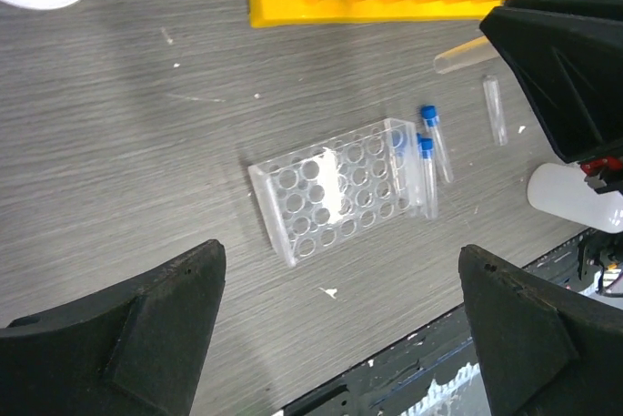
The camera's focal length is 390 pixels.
**Is the yellow rack near [286, 1] on the right-hand or left-hand side of the white squeeze bottle in this picture?**
left

**On the screen, to get to the white squeeze bottle, which vertical direction does the yellow rack near [286, 1] need to take?**
down

**Is advancing the gripper 15 cm too little to take its fingertips up to the white squeeze bottle? Answer yes or no.**
yes

**Camera-relative depth: does the yellow rack near [286, 1] move closer or farther to get to the white squeeze bottle?**
farther

